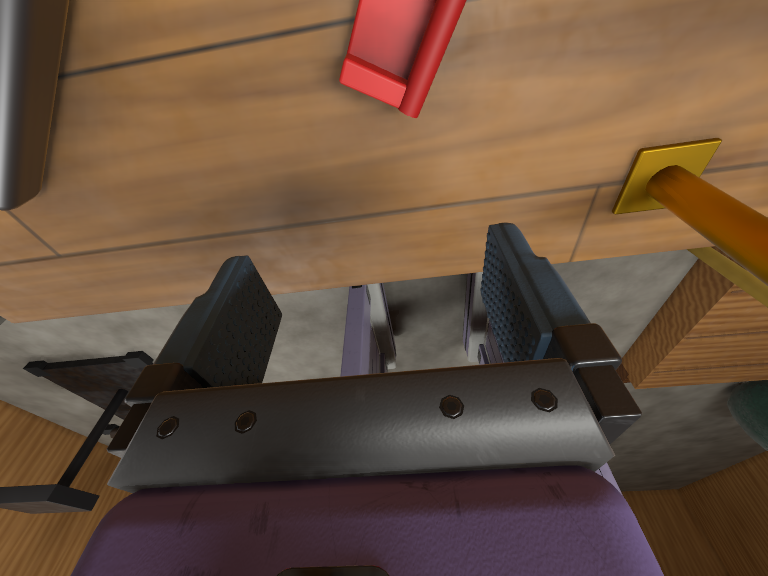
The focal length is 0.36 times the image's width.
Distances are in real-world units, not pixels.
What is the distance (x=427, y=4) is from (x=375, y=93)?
5.1 cm

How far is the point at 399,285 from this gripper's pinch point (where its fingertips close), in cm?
129.3

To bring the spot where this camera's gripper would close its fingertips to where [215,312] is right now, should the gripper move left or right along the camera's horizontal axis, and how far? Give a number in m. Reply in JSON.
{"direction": "left", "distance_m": 0.051}

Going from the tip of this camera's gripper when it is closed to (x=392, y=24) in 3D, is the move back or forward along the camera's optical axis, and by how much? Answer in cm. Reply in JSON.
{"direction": "forward", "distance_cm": 3.9}

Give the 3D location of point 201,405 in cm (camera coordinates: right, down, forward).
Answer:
(-4.1, 2.7, 6.8)

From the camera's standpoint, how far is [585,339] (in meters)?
0.072

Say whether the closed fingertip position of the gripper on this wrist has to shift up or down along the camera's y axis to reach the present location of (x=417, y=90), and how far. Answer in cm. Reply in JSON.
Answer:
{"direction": "up", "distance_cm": 10.7}

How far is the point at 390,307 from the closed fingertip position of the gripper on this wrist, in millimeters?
1405

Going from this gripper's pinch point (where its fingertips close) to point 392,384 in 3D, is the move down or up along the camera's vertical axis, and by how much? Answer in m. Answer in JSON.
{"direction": "down", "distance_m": 0.027}

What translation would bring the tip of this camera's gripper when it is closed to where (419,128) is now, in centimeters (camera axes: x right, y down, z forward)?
(3.1, -11.0, 8.7)

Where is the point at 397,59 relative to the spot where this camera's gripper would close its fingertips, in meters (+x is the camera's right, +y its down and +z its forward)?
(0.013, -0.132, 0.051)

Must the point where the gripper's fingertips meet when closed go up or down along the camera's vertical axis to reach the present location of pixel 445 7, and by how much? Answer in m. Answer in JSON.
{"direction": "up", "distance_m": 0.132}

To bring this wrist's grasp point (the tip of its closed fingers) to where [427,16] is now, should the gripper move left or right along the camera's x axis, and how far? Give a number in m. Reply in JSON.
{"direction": "right", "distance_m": 0.029}

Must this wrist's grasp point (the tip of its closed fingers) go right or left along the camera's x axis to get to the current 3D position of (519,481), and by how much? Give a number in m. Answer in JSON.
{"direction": "right", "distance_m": 0.028}

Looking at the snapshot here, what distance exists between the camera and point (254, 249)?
0.294 m

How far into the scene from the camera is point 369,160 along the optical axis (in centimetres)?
23.4

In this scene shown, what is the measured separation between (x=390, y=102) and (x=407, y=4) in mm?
48

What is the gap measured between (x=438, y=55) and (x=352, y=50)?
5.3cm

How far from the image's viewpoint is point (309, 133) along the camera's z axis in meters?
0.220

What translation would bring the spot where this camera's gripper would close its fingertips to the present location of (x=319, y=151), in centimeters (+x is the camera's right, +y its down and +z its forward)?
(-4.4, -9.8, 9.8)
